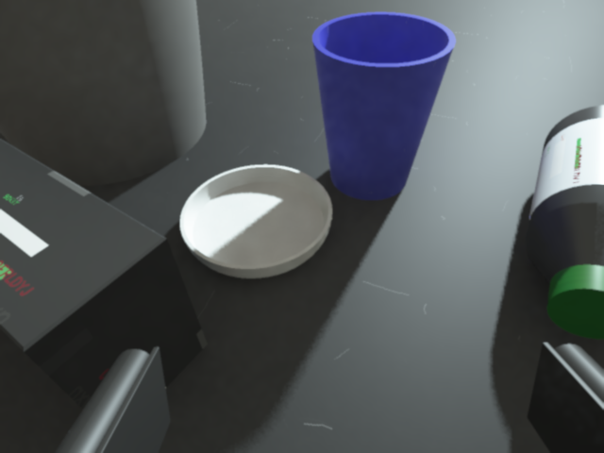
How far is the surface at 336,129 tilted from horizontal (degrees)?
83 deg

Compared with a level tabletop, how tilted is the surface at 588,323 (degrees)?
90 deg

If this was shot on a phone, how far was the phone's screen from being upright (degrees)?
45 deg

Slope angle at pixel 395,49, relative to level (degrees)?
83 deg

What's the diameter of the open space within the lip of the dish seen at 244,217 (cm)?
8.2 centimetres

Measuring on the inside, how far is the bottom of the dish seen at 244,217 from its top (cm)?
1.0 centimetres

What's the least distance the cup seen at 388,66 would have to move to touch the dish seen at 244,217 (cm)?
1.4 centimetres

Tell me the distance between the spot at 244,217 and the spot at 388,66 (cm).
11.6 centimetres

